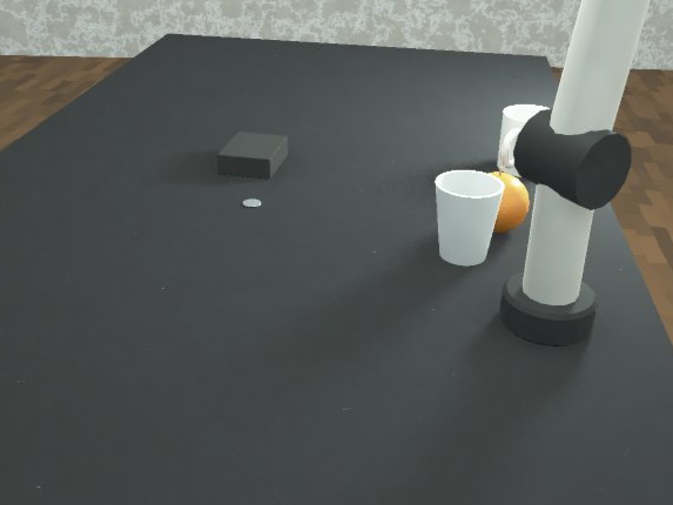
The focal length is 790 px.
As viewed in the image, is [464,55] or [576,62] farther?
[464,55]

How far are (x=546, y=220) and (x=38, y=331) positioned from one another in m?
0.470

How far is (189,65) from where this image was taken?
154.5 centimetres

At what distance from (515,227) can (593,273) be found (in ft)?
0.358

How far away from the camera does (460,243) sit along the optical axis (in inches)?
33.31

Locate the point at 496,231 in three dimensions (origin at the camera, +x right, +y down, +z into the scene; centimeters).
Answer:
(18.6, -2.4, 91.8)

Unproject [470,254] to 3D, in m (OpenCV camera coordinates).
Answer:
(0.145, 0.002, 0.853)

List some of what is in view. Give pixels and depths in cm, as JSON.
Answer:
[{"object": "box", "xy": [253, 155], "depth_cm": 105.7}, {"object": "cup", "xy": [466, 214], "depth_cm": 82.3}]

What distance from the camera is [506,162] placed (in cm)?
105.3

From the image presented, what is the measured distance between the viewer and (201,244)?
89.5 cm

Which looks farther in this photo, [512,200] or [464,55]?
[464,55]

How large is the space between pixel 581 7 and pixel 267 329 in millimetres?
396

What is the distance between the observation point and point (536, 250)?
715 millimetres

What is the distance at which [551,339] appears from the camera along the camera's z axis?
2.371 ft

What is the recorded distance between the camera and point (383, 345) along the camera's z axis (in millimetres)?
728

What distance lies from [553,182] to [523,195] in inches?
9.31

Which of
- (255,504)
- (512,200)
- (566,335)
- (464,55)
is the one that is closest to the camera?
(255,504)

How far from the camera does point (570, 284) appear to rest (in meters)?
0.718
